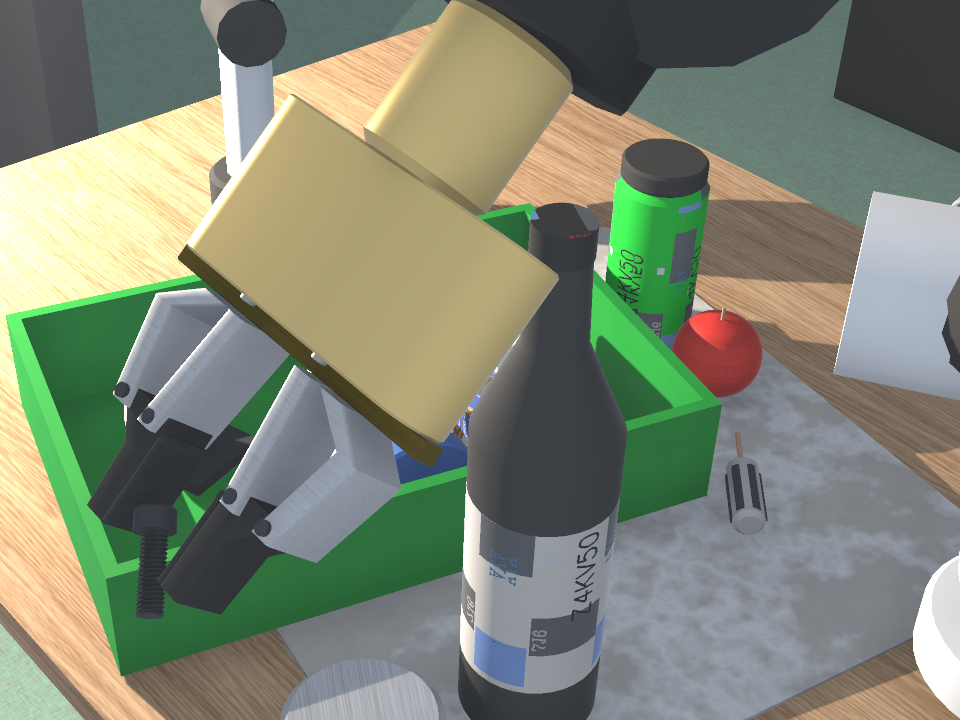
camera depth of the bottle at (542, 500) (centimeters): 69
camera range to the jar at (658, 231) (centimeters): 100
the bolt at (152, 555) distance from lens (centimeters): 42
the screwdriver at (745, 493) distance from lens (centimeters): 93
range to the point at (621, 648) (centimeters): 85
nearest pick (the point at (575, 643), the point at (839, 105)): point at (575, 643)
